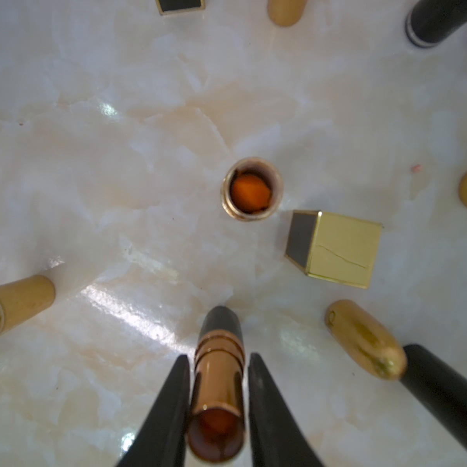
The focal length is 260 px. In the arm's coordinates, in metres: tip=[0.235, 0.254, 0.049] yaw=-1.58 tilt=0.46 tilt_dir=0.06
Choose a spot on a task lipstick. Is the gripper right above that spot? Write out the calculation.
Task lipstick: at (217, 395)
Spot straight below the gripper: (219, 373)
Error right in the picture ≈ 0.001 m
Error up in the picture ≈ 0.007 m (as if seen from straight overhead; perspective puts the point's pixel below the landing spot)
Picture right, in the arm's axes = (cos(yaw), sin(yaw)) = (cos(-1.58), sin(-1.58)) = (-0.009, -1.000)
Picture up, in the arm's axes = (-sin(yaw), cos(yaw)) = (1.000, -0.009)
Move = error right × picture right + error up × picture up = 0.001 × (-0.009, -1.000) + 0.007 × (1.000, -0.009) = (0.007, -0.001) m
New position = tip + move = (0.235, 0.254) + (0.007, -0.001) = (0.242, 0.253) m
Length of the move = √(0.007² + (-0.001)²) = 0.007 m
Lined up (within 0.02 m)? 0.007 < 0.02, so yes
